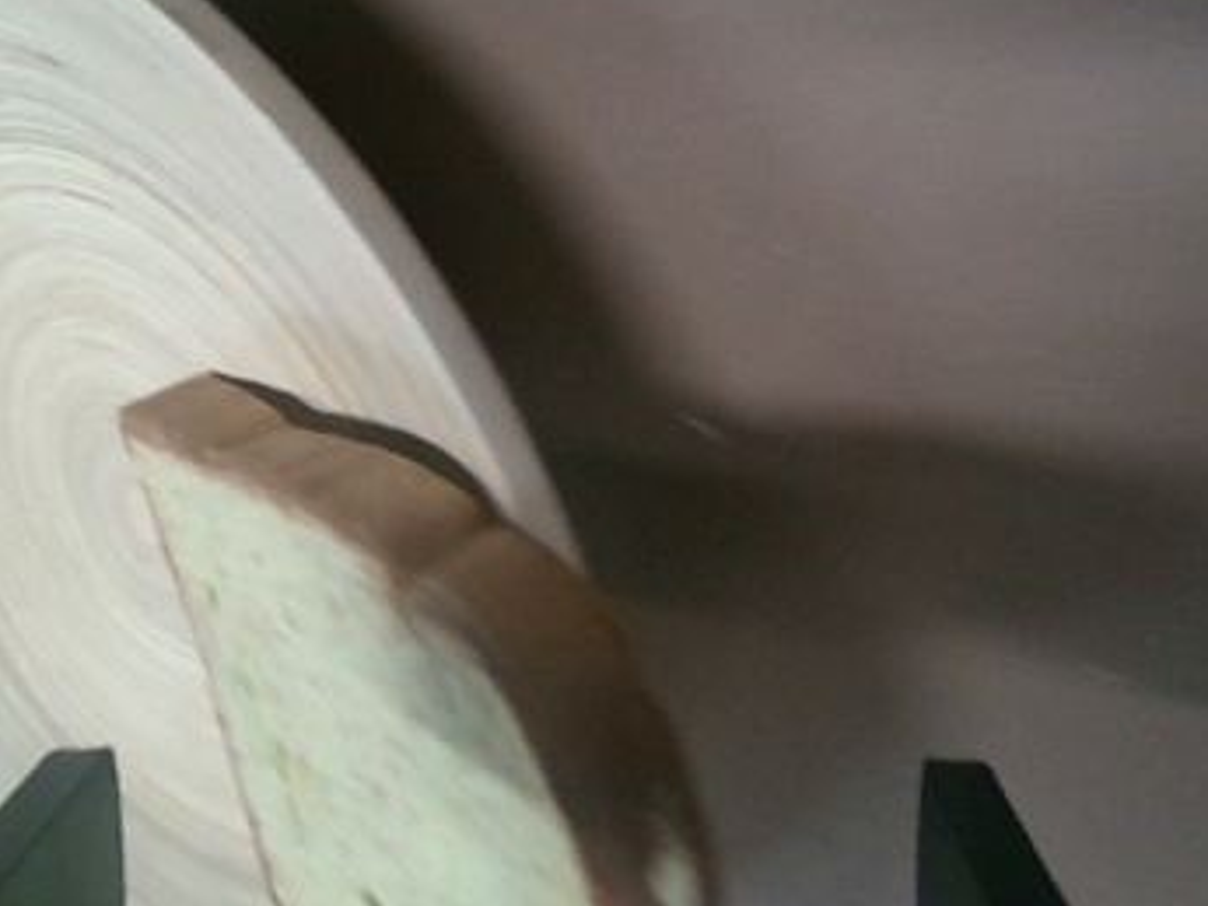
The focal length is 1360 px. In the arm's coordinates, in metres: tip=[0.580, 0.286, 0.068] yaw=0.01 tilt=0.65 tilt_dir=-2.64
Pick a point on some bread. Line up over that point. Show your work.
Bread: at (418, 767)
Going straight down, the gripper lands at: (543, 780)
Error right in the picture: about -0.029 m
Error up in the picture: about -0.019 m
Picture right, in the arm's axes = (cos(yaw), sin(yaw)) = (cos(0.01), sin(0.01)) = (1.000, 0.010)
Picture up, in the arm's axes = (-sin(yaw), cos(yaw)) = (-0.010, 1.000)
Move = error right * picture right + error up * picture up = -0.029 * (1.000, 0.010) + (-0.019) * (-0.010, 1.000) = (-0.029, -0.019) m
Target = tip + move = (0.580, 0.286) + (-0.029, -0.019) = (0.551, 0.267) m
Distance to move = sqrt((-0.029)^2 + (-0.019)^2) = 0.035 m
Lined up before moving (within 0.02 m)? 0.035 >= 0.02, so no
